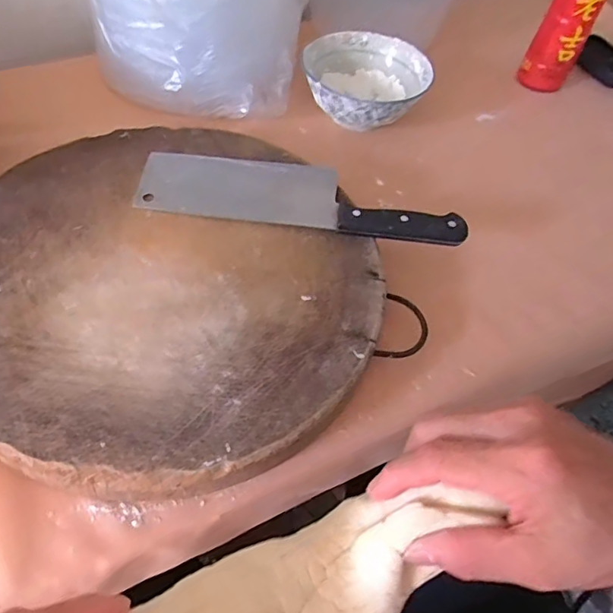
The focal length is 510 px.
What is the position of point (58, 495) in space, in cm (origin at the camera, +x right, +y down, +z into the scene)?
(-16.6, 12.7, 32.9)

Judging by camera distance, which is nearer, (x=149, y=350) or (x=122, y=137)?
(x=149, y=350)

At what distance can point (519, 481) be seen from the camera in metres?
0.206

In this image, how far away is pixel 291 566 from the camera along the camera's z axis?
246 millimetres

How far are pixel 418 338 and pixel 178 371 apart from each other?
19.5cm

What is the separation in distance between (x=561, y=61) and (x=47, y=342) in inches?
27.30

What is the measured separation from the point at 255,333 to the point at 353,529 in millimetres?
172

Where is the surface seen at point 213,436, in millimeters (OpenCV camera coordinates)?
(-61, 85, 328)

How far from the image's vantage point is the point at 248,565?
24.8 centimetres

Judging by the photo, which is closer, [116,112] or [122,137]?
[122,137]

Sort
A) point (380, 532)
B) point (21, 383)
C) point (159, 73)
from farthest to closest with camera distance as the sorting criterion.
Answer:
point (159, 73), point (21, 383), point (380, 532)

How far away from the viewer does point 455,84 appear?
2.259 feet

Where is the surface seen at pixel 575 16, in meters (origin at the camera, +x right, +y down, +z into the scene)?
(0.325, -0.352, 0.637)

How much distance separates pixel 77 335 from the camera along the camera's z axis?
0.361 meters

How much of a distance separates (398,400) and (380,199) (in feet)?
0.764

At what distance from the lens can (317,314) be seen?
1.309 ft

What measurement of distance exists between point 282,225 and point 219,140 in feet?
0.421

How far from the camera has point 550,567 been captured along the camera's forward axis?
0.210m

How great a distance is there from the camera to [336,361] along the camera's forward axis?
374 mm

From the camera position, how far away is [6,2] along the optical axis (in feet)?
1.997

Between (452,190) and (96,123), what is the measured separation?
16.06 inches

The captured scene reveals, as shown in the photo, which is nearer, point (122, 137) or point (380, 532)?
point (380, 532)

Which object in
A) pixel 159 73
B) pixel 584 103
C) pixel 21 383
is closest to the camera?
pixel 21 383
